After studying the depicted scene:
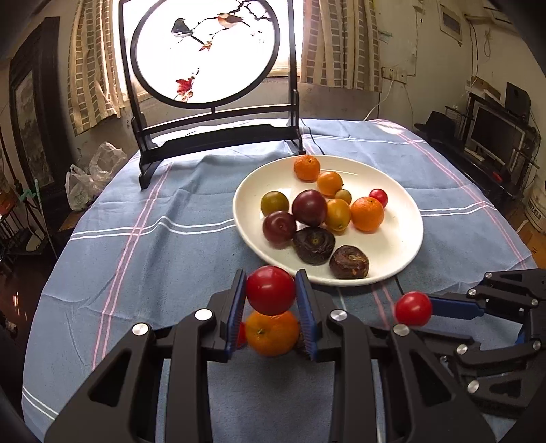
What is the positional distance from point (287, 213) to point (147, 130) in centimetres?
37.0

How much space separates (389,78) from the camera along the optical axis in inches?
33.43

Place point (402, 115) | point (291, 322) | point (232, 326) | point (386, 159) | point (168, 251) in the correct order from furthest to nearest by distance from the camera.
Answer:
point (402, 115), point (386, 159), point (168, 251), point (291, 322), point (232, 326)

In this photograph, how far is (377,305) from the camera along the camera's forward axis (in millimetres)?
183

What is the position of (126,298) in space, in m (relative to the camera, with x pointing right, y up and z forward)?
(-0.168, -0.087, 0.193)

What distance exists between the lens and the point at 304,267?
214mm

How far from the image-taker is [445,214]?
0.906 feet

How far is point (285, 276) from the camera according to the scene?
0.376 ft

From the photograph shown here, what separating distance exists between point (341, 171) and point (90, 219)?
0.474 meters

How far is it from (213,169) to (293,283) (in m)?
0.338

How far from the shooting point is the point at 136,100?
319 mm

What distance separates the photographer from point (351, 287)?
203mm

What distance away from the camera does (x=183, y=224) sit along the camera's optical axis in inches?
11.14

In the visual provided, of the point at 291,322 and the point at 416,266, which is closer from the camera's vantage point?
the point at 291,322

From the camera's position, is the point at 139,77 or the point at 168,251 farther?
the point at 139,77

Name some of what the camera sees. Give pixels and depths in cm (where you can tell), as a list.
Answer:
- red tomato (270, 290): 10.8 cm
- tablecloth (143, 259)

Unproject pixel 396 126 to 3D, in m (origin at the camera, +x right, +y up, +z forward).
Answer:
(0.446, 0.344, 0.585)
